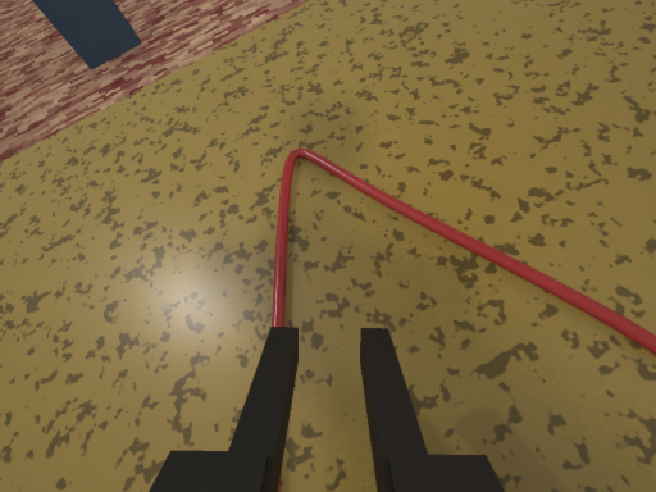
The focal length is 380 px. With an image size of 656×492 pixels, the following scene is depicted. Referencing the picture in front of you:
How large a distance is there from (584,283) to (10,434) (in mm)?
290

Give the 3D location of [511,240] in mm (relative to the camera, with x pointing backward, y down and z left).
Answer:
(-186, -3, -91)

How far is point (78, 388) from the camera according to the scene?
19.8 centimetres

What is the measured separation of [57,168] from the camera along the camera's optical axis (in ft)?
0.970

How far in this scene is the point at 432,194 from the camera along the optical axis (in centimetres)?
20.9

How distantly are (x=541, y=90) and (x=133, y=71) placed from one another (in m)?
2.345

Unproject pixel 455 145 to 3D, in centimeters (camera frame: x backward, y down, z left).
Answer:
(-22.2, -5.9, -7.5)

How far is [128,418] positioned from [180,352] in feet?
0.122

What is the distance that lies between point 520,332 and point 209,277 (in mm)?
161

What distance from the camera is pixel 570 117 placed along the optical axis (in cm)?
21.3

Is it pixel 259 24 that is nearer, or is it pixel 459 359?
pixel 459 359

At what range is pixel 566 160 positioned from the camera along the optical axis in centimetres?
20.0

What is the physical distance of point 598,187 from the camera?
189 millimetres

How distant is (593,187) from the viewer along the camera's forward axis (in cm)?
19.0

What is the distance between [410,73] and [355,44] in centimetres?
5.9

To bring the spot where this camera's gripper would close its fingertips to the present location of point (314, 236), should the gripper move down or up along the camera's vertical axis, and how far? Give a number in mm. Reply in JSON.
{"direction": "up", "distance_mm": 40}

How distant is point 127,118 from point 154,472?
0.262 meters

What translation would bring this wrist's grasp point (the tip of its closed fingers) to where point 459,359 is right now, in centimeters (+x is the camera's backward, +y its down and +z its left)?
(-3.0, 1.5, -5.7)

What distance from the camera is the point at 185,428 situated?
0.176 meters

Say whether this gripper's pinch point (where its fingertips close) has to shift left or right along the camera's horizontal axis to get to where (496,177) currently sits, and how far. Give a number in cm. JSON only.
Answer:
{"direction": "right", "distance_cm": 9.1}

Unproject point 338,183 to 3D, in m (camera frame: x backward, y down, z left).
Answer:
(-0.227, -0.037, -0.007)

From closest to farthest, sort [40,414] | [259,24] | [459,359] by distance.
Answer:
[459,359], [40,414], [259,24]

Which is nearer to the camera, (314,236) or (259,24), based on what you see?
(314,236)

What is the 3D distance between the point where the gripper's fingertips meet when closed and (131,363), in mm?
125

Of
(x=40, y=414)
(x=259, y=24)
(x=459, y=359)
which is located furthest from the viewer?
(x=259, y=24)

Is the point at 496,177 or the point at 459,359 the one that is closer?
the point at 459,359

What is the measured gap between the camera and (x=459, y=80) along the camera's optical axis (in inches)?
9.71
